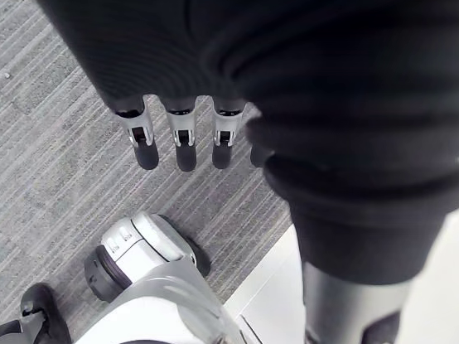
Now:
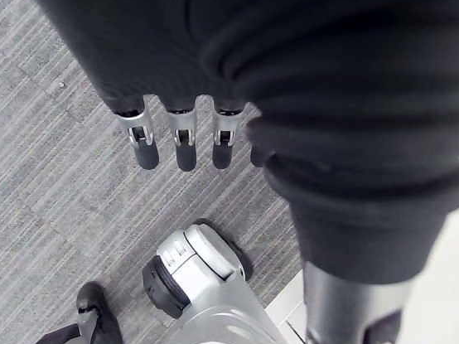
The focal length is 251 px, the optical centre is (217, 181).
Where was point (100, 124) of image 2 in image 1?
[48, 117]
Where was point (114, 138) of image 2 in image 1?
[64, 132]
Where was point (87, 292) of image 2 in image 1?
[33, 293]
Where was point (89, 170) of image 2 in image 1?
[36, 164]
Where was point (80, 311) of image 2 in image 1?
[25, 314]
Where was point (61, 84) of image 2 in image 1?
[7, 75]
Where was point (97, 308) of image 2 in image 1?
[43, 311]
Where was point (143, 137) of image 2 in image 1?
on the gripper
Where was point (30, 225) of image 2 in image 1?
out of view
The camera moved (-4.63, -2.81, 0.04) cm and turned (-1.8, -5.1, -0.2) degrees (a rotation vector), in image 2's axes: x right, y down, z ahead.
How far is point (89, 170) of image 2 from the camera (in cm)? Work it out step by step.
Match in image 1: (36, 164)
Lens distortion: small
Without the rotation = (36, 164) rotated by (1.8, 5.1, 0.2) degrees = (68, 157)
Shift in x = 68 − 89 = -21 px
Pixels from centre = 68 − 217 = -149 px
Depth = (focal length × move right − pixels from centre × move ahead) / shift = (251 × (-4.63) − (-149) × 0.04) / (-21) = (-1162.13 − (-5.96)) / (-21) = -1156.17 / (-21) = 55.1 cm
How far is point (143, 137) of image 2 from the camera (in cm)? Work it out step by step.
Match in image 1: it moves with the camera, so can't triangulate
Depth by eye ≈ 16.8 cm
